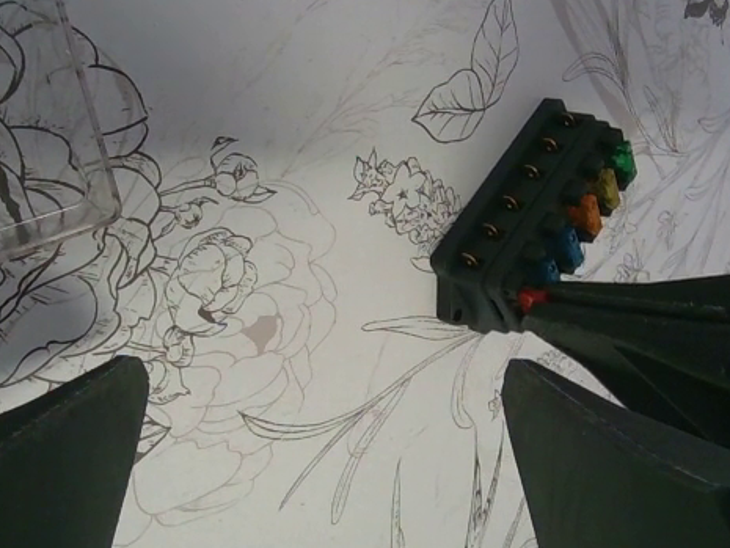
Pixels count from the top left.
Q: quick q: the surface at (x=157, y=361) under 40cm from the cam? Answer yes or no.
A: Yes.
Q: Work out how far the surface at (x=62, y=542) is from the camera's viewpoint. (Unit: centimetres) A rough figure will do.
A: Roughly 10cm.
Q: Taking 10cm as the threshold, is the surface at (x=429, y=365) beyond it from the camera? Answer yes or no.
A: Yes.
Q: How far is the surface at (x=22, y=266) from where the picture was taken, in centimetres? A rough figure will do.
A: Roughly 14cm.
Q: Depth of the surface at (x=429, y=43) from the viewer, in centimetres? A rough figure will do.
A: Roughly 21cm.
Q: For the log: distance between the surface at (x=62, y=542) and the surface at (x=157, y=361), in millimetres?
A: Roughly 74mm.
